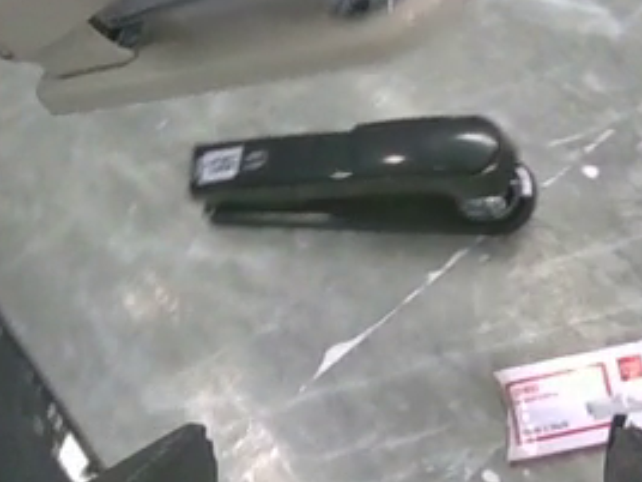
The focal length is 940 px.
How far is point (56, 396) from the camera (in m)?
0.437
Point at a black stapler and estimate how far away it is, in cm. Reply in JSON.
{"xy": [420, 176], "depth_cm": 37.3}
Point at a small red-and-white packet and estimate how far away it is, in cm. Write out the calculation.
Position in the image: (564, 399)
Edge pixels: (571, 355), (590, 447)
Apparent size = sqrt((590 - 571)**2 + (447 - 355)**2) = 94 px
Physical size ~ 3.9 cm
Depth = focal length * physical size / apparent size = 940 * 3.9 / 94 = 39.0 cm
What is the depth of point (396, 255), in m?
0.427
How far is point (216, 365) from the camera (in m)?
0.429
